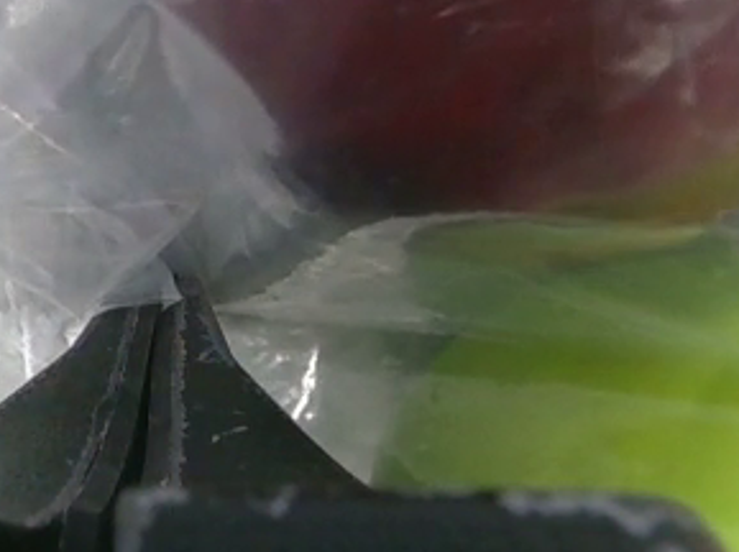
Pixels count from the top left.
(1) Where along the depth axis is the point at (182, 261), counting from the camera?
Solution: 14.7 cm
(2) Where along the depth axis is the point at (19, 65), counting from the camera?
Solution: 13.2 cm
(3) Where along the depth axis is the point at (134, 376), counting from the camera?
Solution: 10.1 cm
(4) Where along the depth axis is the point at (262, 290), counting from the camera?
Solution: 14.8 cm
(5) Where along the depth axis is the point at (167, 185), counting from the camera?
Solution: 14.1 cm
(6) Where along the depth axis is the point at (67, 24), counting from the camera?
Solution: 13.0 cm
